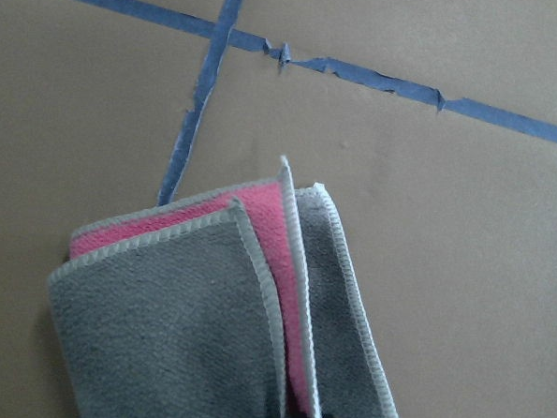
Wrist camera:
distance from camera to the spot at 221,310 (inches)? 7.8
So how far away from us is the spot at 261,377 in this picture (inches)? 7.5
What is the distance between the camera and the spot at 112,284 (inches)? 7.8
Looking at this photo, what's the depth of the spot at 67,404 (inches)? 8.0
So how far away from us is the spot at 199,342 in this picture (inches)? 7.7
